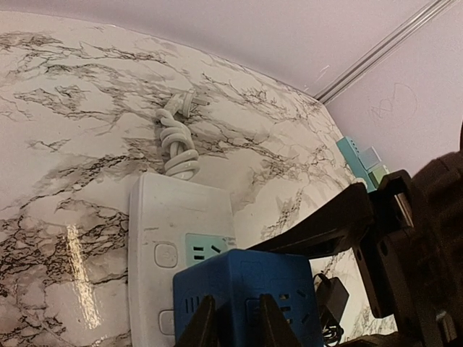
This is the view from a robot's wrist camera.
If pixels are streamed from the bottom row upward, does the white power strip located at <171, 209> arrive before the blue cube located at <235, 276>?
no
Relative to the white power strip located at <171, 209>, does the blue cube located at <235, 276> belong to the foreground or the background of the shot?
the foreground
